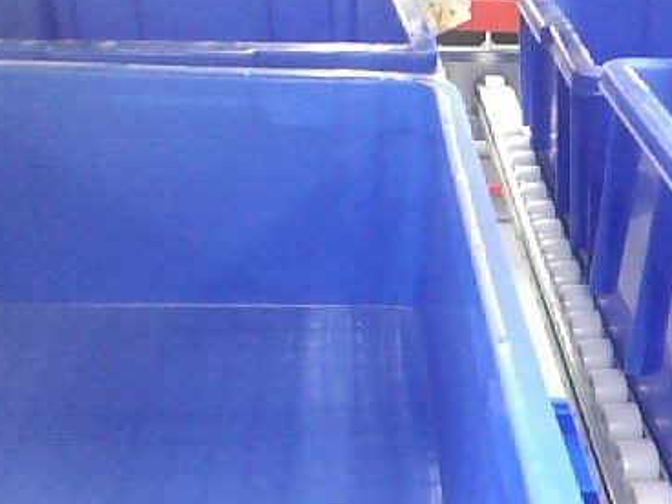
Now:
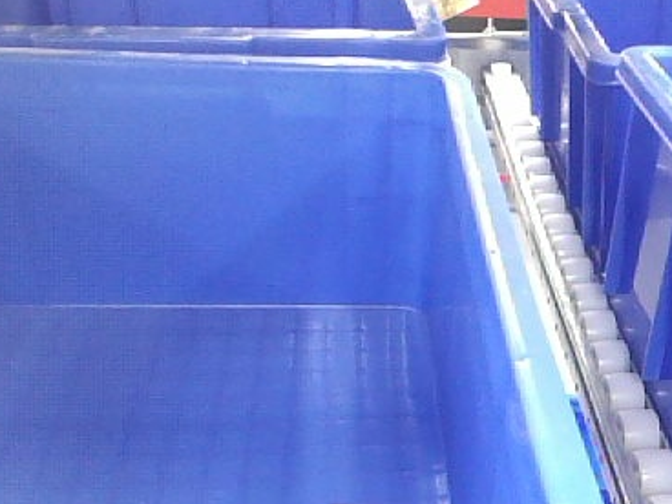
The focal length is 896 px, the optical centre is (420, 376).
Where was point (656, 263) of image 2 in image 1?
[637, 264]
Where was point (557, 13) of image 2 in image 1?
[545, 28]
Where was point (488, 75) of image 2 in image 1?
[482, 87]
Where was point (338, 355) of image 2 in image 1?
[336, 351]
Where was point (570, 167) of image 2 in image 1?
[559, 174]
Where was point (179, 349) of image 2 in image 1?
[184, 346]
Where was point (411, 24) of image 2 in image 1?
[405, 38]
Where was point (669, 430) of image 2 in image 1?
[650, 421]
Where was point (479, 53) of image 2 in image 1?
[473, 66]
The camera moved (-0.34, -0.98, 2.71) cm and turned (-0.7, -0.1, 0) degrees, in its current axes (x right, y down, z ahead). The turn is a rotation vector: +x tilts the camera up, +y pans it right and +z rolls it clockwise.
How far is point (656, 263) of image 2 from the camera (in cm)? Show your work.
Same point in image 1: (637, 264)
Lens distortion: small
Corrected for the turn = (637, 264) rotated by (0.7, 0.1, 0) degrees = (639, 253)
Shift in x = 639 - 656 = -17 px
Pixels from centre = 639 - 420 = 219 px
Depth = (focal length * move right - pixels from centre * move ahead) / shift = (896 * (-0.34) - 219 * 2.71) / (-17) = (-304.64 - 593.49) / (-17) = -898.13 / (-17) = 52.8 cm
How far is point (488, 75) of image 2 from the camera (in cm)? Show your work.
Same point in image 1: (482, 87)
Lens distortion: small
Corrected for the turn = (482, 87) rotated by (0.7, 0.1, 0) degrees = (484, 75)
Shift in x = 484 - 488 = -4 px, too small to triangulate
Depth: about 100.4 cm
